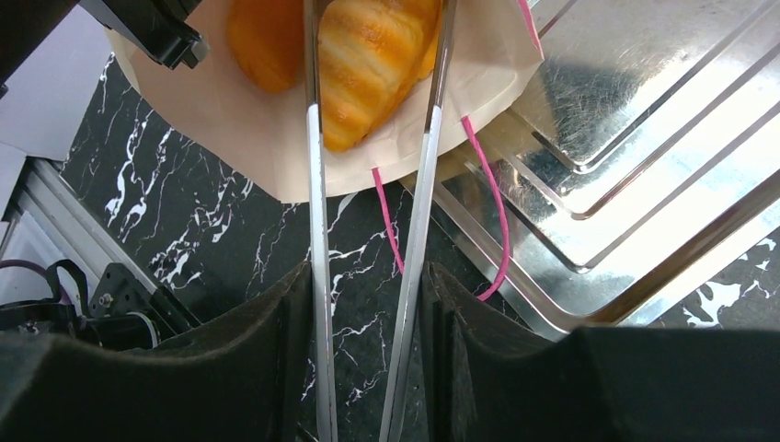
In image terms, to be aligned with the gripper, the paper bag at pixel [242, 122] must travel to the right.
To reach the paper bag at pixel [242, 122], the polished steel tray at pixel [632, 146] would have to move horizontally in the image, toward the left.
